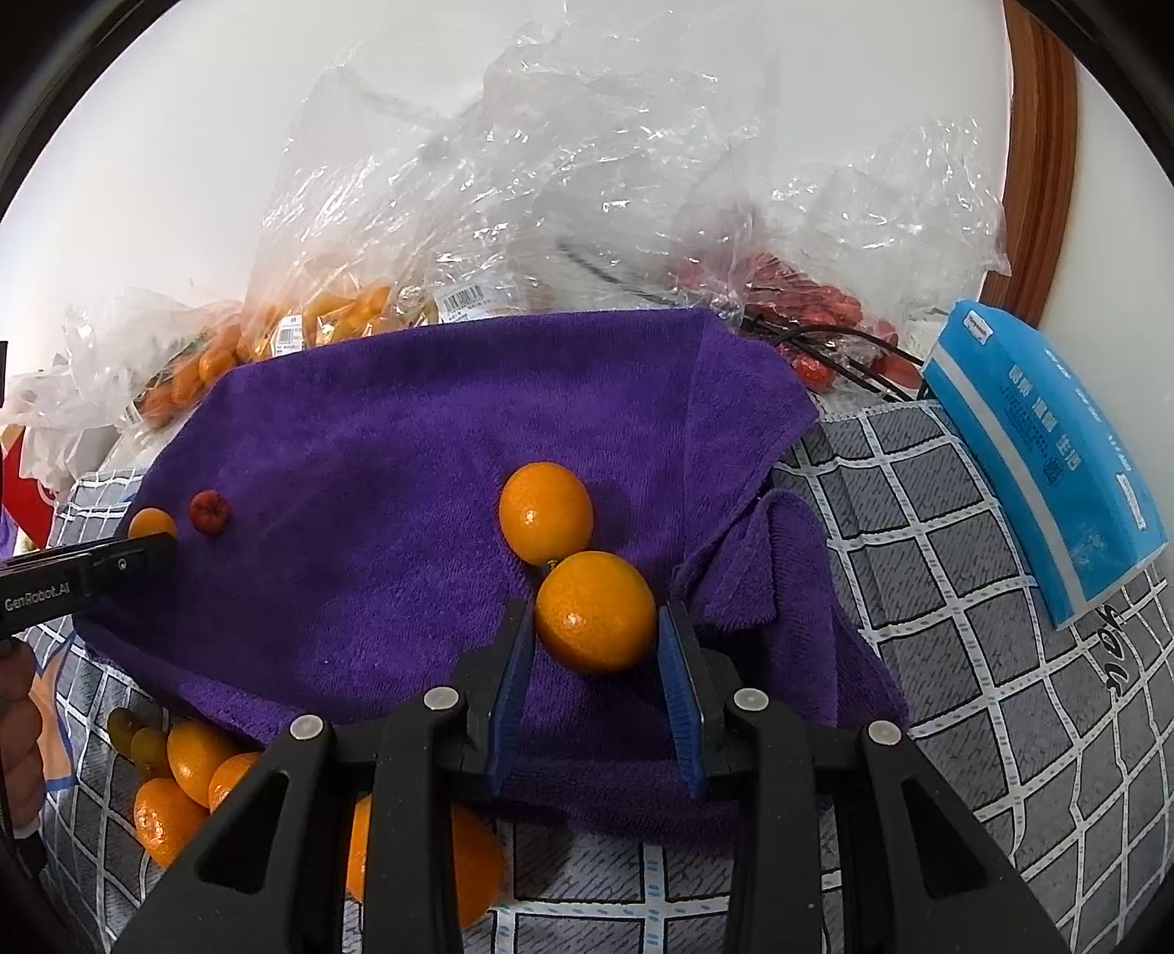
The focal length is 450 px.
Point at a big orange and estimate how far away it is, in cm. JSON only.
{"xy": [593, 607], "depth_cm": 11.0}
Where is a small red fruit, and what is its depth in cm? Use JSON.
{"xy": [210, 511], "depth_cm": 16.8}
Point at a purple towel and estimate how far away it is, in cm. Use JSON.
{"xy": [360, 465], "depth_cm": 20.0}
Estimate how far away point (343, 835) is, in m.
0.05
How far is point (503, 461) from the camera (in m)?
0.19
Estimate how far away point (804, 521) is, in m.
0.12
